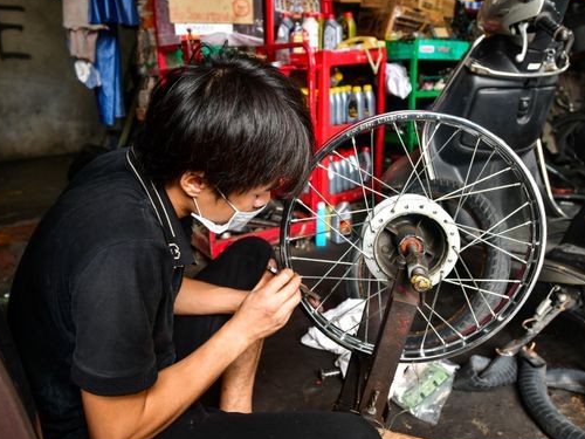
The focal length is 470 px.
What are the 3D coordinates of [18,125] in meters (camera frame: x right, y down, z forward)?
(-3.41, -1.16, 5.65)

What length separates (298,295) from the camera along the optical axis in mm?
1099

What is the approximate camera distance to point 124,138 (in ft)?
12.6

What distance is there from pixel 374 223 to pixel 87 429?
91 centimetres

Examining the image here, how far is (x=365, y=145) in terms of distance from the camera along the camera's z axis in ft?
11.7

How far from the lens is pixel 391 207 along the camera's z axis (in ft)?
4.58

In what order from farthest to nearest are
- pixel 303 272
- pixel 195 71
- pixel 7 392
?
1. pixel 303 272
2. pixel 195 71
3. pixel 7 392

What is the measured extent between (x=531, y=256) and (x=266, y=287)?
36.1 inches

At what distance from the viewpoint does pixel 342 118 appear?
316cm

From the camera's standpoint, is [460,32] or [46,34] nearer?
[460,32]

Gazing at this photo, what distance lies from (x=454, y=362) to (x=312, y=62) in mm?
1762

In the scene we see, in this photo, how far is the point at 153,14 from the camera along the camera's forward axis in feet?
9.98

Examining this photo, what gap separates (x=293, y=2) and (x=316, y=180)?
162cm

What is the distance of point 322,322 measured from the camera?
152cm

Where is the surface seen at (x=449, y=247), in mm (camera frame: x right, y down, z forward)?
(470, 83, 1406)

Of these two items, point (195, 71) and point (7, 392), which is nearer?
point (7, 392)

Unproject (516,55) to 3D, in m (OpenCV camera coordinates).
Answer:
(0.93, -0.68, 1.93)

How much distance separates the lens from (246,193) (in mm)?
953

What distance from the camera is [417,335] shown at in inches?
67.8

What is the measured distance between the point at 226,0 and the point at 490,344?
269 cm

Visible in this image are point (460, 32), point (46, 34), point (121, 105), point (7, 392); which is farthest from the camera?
point (46, 34)

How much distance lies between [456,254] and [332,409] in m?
0.62

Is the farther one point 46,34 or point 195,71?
point 46,34
